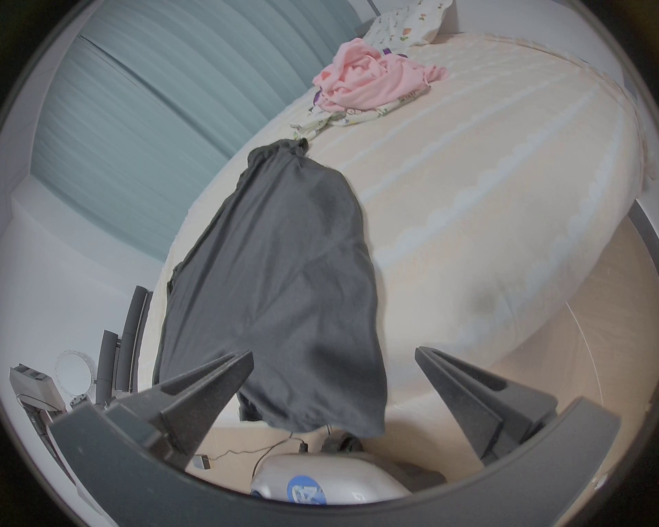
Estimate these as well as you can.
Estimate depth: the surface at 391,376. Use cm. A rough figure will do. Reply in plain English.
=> The z-distance from the camera to the surface at 391,376 is 10 centimeters.
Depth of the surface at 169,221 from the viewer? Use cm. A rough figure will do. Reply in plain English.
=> Along the camera's viewing axis, the surface at 169,221 is 153 centimeters out.
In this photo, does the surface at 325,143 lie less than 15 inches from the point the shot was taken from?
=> Yes.
